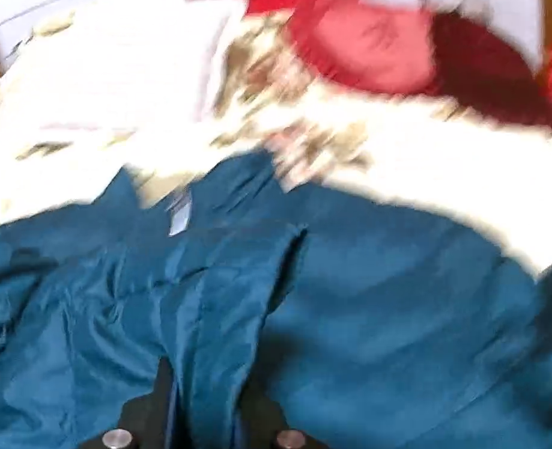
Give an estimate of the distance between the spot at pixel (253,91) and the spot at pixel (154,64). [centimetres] 24.8
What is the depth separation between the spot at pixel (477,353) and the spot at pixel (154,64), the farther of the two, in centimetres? 43.7
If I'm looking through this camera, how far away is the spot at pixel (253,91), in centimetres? 80.6
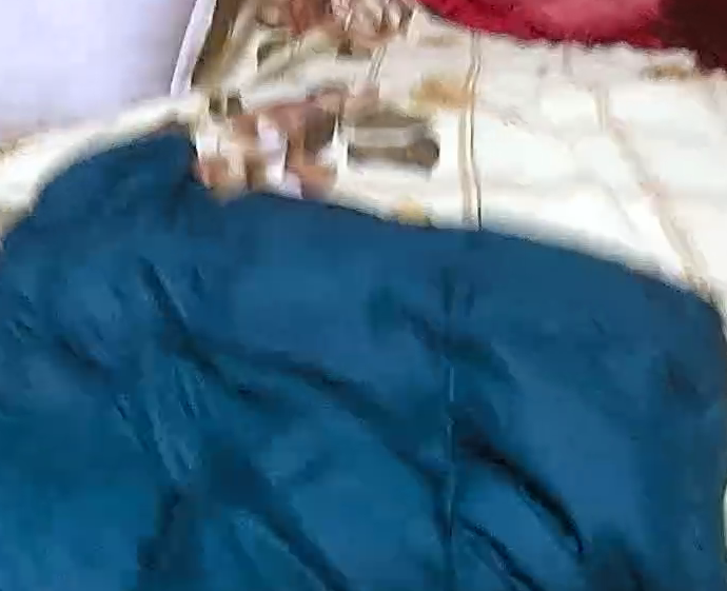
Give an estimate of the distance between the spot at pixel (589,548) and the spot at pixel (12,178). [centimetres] 51.7
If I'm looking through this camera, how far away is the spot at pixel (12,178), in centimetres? 47.6
